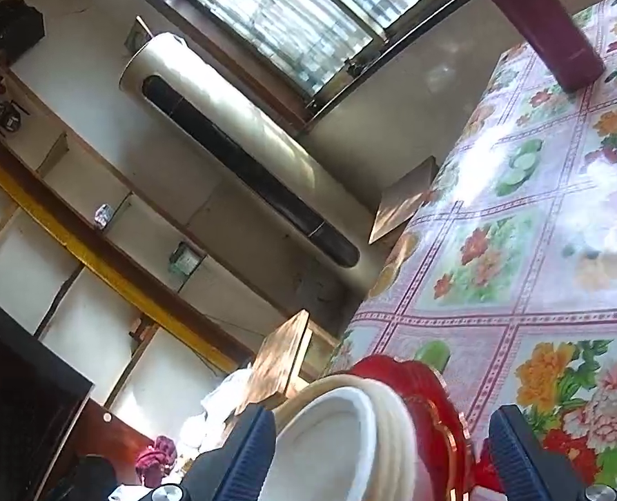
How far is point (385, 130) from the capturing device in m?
1.846

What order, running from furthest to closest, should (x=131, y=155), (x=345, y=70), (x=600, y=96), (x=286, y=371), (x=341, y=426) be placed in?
1. (x=131, y=155)
2. (x=345, y=70)
3. (x=286, y=371)
4. (x=600, y=96)
5. (x=341, y=426)

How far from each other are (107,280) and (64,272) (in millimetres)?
233

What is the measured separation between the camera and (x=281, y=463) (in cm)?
23.2

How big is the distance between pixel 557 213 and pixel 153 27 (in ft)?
7.698

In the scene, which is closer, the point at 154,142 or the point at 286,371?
the point at 286,371

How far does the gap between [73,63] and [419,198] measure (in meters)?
1.957

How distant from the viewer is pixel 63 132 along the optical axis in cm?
181.9

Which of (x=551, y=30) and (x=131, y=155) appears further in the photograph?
(x=131, y=155)

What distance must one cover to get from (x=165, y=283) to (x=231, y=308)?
1.150ft

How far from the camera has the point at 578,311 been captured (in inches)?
7.89

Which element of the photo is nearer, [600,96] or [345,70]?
[600,96]

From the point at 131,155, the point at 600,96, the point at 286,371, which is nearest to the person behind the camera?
the point at 600,96

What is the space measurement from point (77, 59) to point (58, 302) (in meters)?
1.272

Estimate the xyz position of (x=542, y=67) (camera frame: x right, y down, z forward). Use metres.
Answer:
(0.308, -0.265, 0.484)

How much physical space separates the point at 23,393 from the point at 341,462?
1.870m

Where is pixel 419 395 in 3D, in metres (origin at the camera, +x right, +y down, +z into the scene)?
(0.054, 0.071, 0.196)

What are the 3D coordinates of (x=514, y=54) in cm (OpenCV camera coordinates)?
(33.1, -34.6, 60.8)

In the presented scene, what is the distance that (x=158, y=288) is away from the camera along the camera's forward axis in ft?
6.427

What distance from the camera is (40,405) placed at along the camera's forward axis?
152.1cm

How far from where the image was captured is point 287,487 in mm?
224

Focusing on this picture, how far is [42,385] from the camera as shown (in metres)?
1.542

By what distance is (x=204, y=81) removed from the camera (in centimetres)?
183.8
